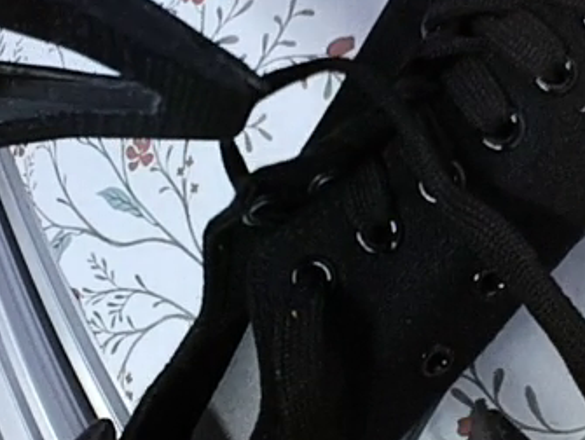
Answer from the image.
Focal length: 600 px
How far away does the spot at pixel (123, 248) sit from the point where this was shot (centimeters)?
around 23.7 cm

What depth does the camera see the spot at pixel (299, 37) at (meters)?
around 0.211 m

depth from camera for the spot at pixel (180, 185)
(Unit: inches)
around 9.0 in

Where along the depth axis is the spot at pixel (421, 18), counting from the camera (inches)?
around 5.4 in

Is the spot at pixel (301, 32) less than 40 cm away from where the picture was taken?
yep

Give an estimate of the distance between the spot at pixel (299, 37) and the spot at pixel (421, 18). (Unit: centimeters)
around 8.2 cm

